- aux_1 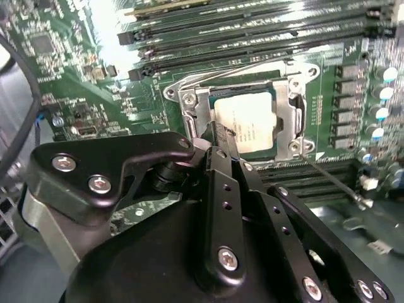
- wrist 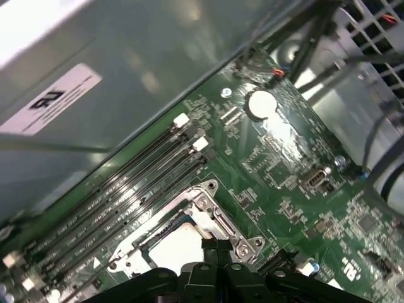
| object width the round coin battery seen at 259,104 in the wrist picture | 1 inch. |
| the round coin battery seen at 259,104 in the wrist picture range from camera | 7 inches. |
